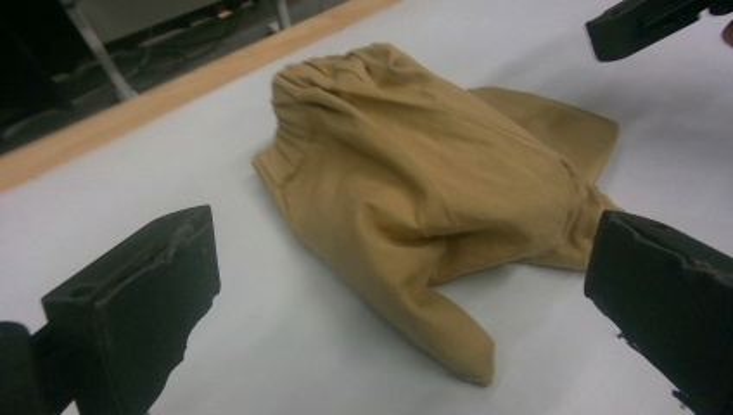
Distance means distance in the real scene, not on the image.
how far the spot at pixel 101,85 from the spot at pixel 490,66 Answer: 1798 mm
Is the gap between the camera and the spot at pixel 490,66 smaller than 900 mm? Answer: Yes
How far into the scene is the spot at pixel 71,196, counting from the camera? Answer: 284 mm
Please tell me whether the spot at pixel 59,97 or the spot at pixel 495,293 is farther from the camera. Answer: The spot at pixel 59,97
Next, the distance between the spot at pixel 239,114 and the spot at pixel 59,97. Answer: 1445 mm
